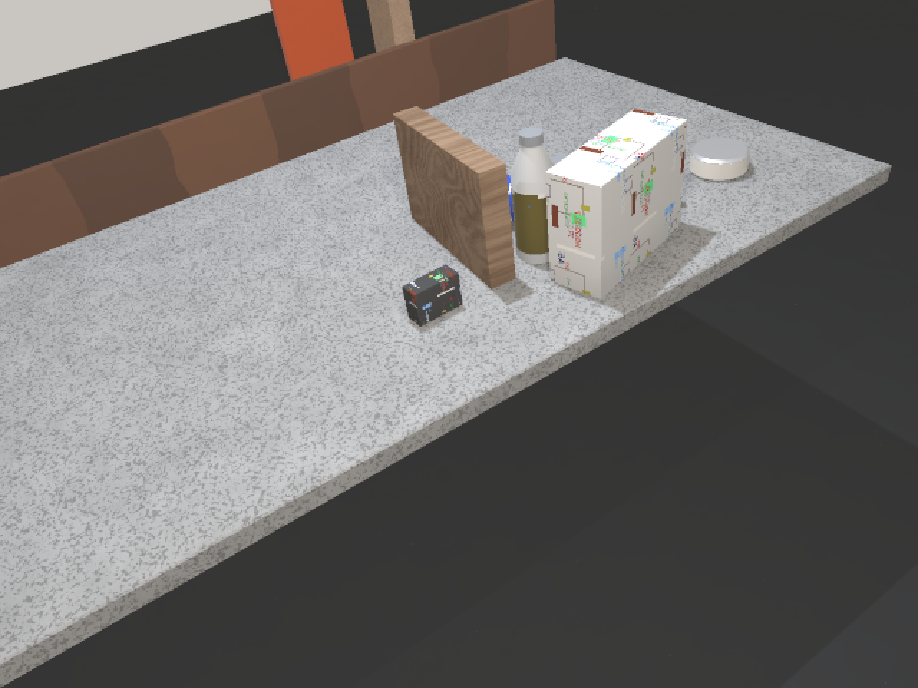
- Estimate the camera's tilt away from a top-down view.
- 51 deg.
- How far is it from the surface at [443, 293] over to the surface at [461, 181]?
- 14 cm.
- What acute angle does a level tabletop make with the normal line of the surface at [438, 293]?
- 1 deg.
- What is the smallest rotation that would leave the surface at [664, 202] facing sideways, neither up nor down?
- 0 deg.
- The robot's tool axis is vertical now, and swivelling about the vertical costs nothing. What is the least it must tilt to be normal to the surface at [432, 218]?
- 90 deg.
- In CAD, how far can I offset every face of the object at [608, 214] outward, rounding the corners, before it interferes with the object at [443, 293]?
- 12 cm.
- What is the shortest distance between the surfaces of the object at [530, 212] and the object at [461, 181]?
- 3 cm.
